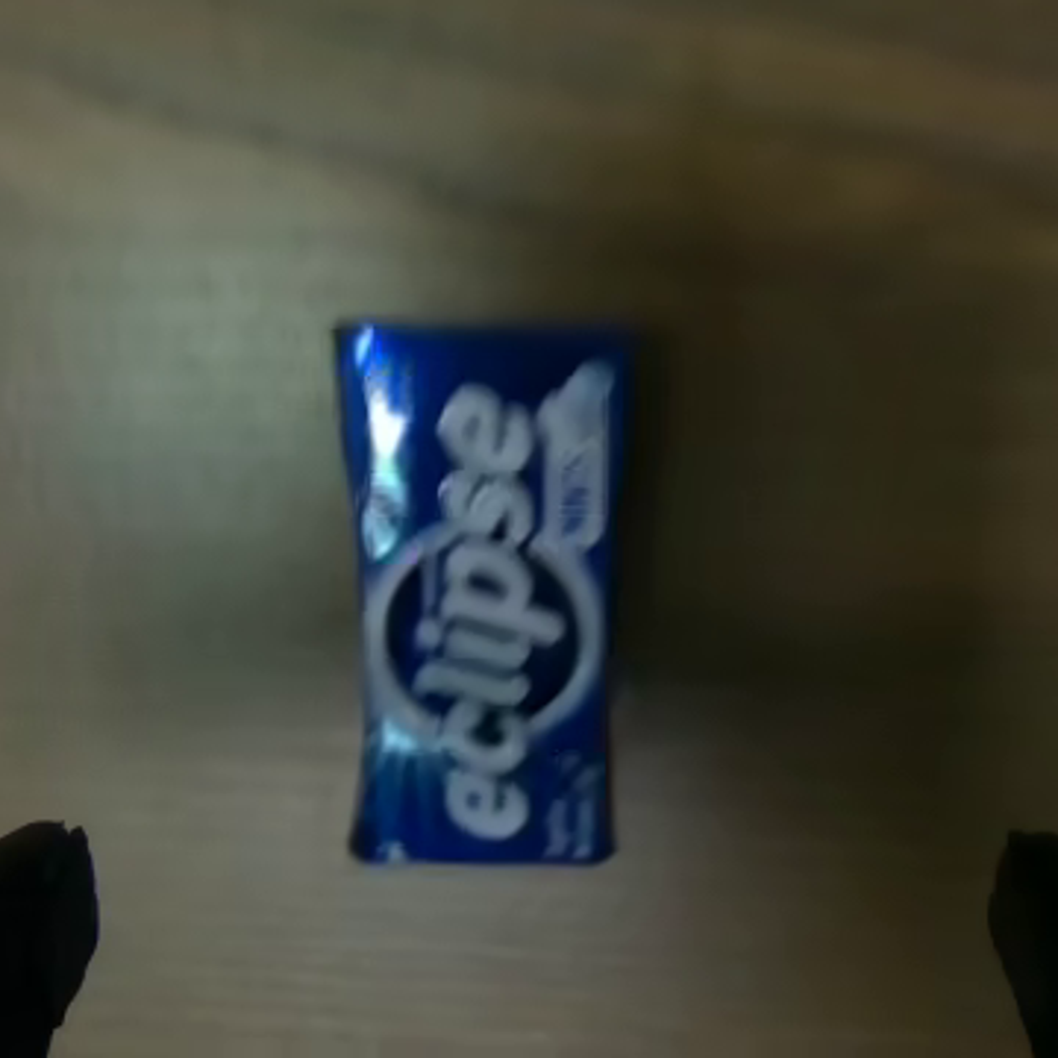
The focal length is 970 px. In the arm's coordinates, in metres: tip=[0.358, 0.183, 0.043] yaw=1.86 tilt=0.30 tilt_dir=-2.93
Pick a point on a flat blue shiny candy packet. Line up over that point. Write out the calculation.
Flat blue shiny candy packet: at (477, 598)
Where the gripper would land: (552, 712)
Error right in the picture ≈ -0.011 m
Error up in the picture ≈ 0.016 m
Picture right, in the arm's axes = (cos(yaw), sin(yaw)) = (cos(1.86), sin(1.86)) = (-0.285, 0.958)
Picture up, in the arm's axes = (-sin(yaw), cos(yaw)) = (-0.958, -0.285)
Move = error right · picture right + error up · picture up = -0.011 · (-0.285, 0.958) + 0.016 · (-0.958, -0.285) = (-0.012, -0.015) m
New position = tip + move = (0.358, 0.183) + (-0.012, -0.015) = (0.346, 0.168) m
Distance to move = √((-0.012)² + (-0.015)²) = 0.019 m
Lined up before moving (within 0.02 m)? 0.019 < 0.02, so yes
